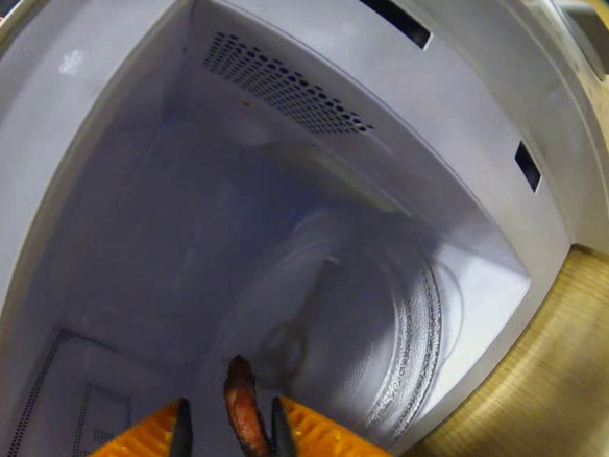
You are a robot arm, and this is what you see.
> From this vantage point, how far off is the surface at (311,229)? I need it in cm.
It's 25.3 centimeters away.
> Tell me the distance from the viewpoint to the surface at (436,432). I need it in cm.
The depth is 13.7 centimeters.
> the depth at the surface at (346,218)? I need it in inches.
Close to 9.1 inches.
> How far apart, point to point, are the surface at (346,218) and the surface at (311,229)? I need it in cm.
Estimated: 3.4 centimeters.
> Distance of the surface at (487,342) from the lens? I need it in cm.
I'd estimate 12.4 centimeters.
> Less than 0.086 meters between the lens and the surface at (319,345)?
no
